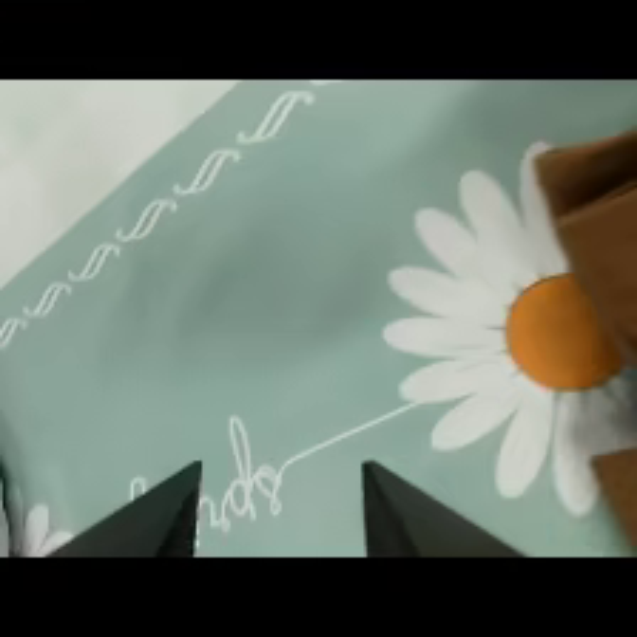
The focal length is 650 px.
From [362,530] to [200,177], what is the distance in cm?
15.9

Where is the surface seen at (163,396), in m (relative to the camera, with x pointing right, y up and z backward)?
(-0.052, -0.020, -0.297)

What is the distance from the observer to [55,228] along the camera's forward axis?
1.006 feet

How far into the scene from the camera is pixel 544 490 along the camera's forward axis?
0.753 feet

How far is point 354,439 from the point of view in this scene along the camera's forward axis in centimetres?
25.9

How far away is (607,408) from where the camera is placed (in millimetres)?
217

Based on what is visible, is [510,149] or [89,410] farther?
[89,410]

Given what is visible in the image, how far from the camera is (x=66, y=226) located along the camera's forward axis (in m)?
0.303

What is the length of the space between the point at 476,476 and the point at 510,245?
8.4cm

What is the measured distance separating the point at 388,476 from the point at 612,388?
8.9 centimetres

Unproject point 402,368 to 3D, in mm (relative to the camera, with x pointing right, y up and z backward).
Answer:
(47, -5, -245)

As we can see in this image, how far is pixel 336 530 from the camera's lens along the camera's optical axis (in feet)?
0.884

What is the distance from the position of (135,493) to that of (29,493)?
72 mm

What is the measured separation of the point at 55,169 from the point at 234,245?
9.9 centimetres

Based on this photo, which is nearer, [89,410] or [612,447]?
[612,447]

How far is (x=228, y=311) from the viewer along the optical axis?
0.899ft

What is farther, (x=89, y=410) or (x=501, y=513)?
(x=89, y=410)

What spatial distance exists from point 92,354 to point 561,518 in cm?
21.3

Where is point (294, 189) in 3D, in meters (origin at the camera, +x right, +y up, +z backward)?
(0.007, 0.064, -0.252)

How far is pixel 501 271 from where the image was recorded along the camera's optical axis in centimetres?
22.4

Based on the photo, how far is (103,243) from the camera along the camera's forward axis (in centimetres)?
29.6
